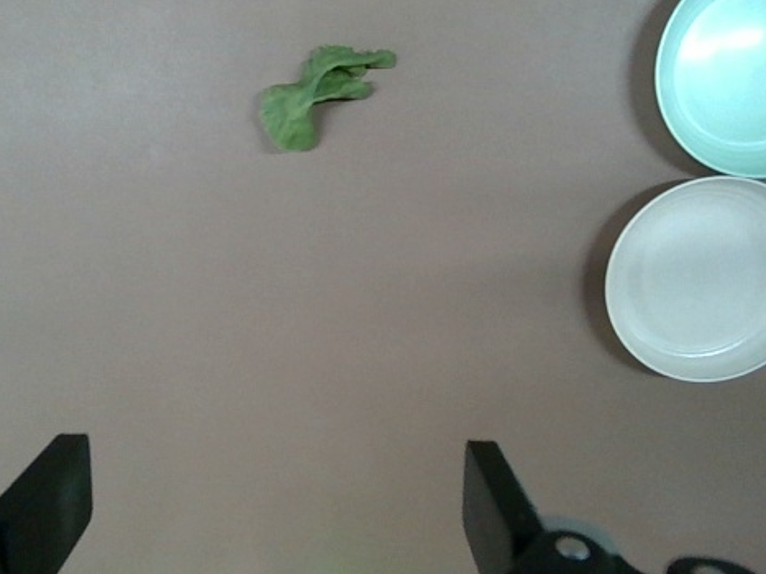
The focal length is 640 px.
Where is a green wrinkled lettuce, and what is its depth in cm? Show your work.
Position in the image: (333, 72)
Opposite edges: (270, 136), (360, 52)
Size in the image = √((360 − 270)² + (136 − 52)²) = 123 px
Real size ≈ 11.0 cm
Depth = focal length × real size / size in the image = 640 × 11.0 / 123 = 57.2 cm
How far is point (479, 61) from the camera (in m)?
0.584
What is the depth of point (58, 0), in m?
0.586
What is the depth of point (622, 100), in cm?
58.6
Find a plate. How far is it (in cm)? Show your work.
Position in the image: (715, 266)
Opposite edges: (714, 177), (714, 379)
Size in the image = 379 − 177 = 202 px
Real size ≈ 19.6 cm
Depth = focal length × real size / size in the image = 640 × 19.6 / 202 = 62.1 cm
